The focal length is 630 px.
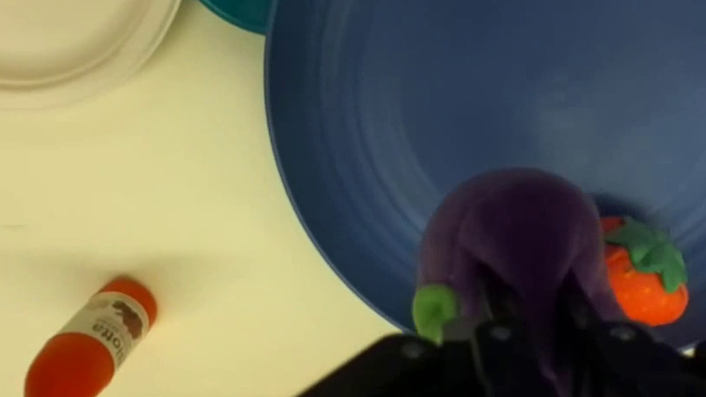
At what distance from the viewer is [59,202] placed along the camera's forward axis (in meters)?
0.335

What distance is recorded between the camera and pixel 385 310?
28.9cm

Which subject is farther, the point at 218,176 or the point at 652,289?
the point at 218,176

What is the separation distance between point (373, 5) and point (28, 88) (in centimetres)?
16.2

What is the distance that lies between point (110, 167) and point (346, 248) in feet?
0.416

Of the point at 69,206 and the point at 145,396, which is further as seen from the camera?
the point at 145,396

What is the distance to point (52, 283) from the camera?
35.0 cm

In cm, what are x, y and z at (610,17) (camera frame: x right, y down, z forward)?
(11.1, -7.8, 26.8)

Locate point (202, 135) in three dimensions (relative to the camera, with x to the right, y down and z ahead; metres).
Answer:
(-0.072, -0.030, 0.313)

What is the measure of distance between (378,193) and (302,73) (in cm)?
6.6

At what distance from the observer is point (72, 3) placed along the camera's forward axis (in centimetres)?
30.0

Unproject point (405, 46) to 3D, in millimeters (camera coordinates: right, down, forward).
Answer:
(24, -67, 283)

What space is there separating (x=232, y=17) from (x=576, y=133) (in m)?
0.160

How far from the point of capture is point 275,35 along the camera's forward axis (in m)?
0.260

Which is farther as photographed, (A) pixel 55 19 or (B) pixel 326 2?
(A) pixel 55 19

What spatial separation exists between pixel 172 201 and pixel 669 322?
240mm

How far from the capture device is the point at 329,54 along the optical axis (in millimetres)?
281

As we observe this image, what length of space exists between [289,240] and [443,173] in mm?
85

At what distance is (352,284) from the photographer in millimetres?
286

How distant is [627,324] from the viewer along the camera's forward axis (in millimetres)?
125

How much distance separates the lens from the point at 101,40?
300mm

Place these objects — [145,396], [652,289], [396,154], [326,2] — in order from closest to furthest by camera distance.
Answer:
[652,289] → [326,2] → [396,154] → [145,396]

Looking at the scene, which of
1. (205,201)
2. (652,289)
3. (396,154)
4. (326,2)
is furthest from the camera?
(205,201)
